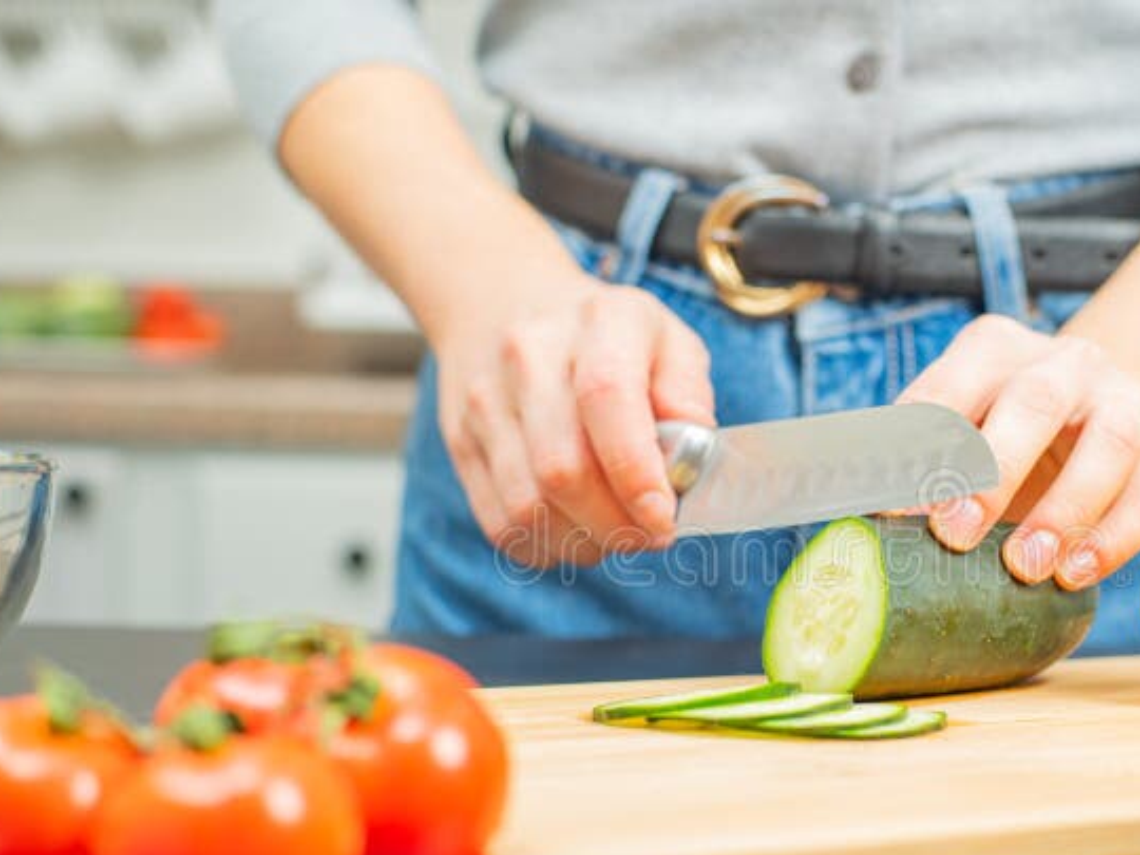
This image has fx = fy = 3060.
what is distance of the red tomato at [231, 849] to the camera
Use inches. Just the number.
30.9
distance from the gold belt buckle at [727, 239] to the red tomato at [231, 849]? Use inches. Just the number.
22.0
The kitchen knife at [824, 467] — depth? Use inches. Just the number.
45.8
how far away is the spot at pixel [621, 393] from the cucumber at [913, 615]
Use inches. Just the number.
5.4
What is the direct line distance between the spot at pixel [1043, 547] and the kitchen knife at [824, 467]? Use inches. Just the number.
3.6
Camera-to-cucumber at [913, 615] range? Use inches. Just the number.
45.0
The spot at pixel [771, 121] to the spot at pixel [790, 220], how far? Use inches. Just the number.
2.3
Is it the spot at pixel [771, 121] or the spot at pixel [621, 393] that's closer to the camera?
spot at pixel [621, 393]
